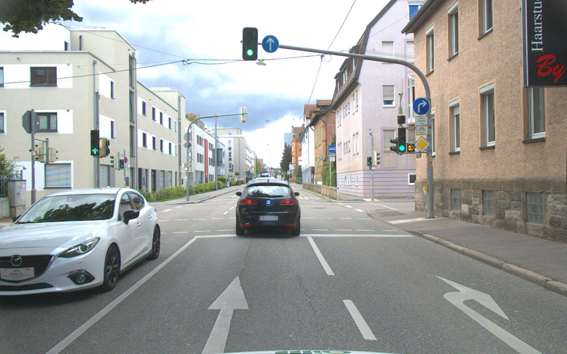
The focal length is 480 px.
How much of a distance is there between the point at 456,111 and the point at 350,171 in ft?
70.8

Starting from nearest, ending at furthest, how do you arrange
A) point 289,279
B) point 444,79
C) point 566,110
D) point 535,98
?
point 289,279
point 566,110
point 535,98
point 444,79

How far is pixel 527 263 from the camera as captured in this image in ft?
26.2

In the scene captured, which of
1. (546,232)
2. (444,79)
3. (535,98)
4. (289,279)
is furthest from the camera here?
(444,79)

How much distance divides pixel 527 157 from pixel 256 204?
257 inches

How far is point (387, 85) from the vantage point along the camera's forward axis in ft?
105

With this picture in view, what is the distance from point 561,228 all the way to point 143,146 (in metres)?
39.4

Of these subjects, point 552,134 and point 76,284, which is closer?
point 76,284

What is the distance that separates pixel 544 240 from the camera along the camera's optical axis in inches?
398

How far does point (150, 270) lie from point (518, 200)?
874 centimetres

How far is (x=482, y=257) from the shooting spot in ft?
29.7

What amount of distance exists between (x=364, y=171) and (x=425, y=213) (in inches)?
537

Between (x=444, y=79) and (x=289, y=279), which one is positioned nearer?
(x=289, y=279)

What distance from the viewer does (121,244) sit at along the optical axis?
722 cm

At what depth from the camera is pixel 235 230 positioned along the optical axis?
13.9 meters

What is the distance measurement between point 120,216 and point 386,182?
25.8 meters

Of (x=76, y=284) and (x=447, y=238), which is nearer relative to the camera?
(x=76, y=284)

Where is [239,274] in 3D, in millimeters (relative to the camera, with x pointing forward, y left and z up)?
(7608, 772, -1523)

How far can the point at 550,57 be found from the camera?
30.1ft

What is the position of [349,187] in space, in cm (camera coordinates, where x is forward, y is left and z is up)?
(3774, -486, -103)

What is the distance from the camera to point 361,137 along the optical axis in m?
32.2

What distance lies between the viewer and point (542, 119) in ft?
37.1

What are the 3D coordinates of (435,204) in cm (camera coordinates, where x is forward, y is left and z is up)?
(1735, -536, -106)
